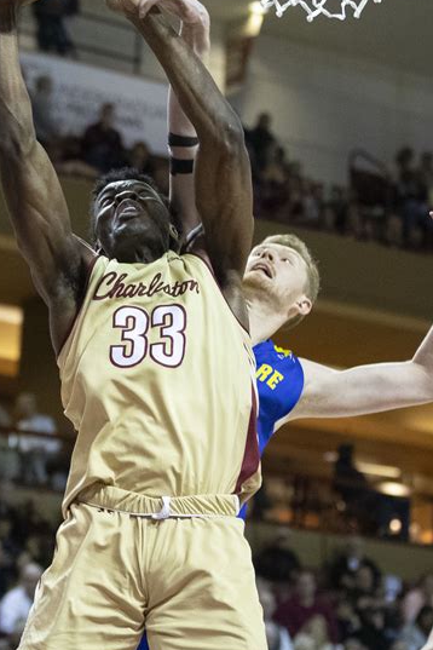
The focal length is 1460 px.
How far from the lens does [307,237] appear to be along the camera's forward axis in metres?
15.6

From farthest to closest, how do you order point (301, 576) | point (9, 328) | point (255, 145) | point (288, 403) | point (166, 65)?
point (9, 328) > point (255, 145) > point (301, 576) > point (288, 403) > point (166, 65)

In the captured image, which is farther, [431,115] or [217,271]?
[431,115]

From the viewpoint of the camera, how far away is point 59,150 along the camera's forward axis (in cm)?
1488

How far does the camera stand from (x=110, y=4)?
331 cm

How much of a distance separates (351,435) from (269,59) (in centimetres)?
531

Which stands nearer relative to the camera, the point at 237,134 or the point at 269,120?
the point at 237,134

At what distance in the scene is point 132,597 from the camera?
3163 mm

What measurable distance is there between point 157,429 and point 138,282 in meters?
0.40

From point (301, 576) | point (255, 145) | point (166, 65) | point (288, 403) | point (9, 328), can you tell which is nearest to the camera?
point (166, 65)

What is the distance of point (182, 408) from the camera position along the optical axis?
325cm

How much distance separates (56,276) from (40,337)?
13.0m

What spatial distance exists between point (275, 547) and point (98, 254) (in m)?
10.3

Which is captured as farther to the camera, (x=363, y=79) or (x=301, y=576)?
(x=363, y=79)

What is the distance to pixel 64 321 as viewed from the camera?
3.45 meters

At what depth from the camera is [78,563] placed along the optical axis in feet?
10.4

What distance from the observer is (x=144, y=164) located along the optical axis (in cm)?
1496

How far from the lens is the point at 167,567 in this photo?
3.17 m

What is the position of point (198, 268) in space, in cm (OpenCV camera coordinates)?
(-4, -13, 345)

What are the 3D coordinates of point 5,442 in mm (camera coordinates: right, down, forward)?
(-1965, 1092, 13647)

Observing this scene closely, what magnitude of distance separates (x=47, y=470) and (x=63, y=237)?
1055 centimetres

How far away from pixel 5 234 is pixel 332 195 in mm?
4258

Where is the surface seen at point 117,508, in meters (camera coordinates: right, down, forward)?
(-0.22, 0.40, 3.22)
